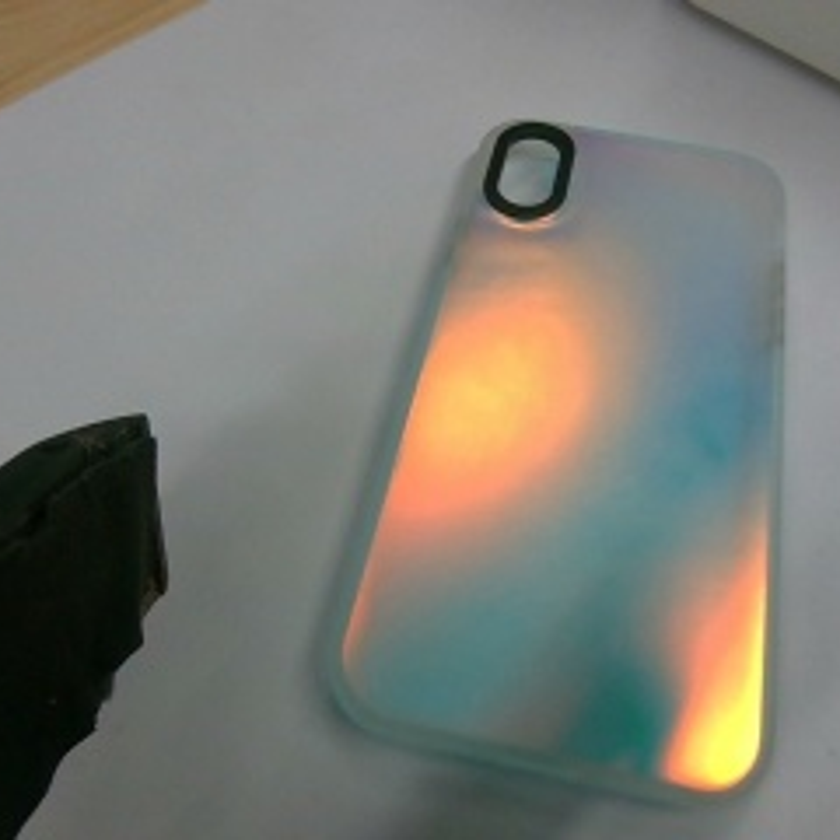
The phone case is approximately 79 mm in width.
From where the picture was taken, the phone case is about 137 mm away.
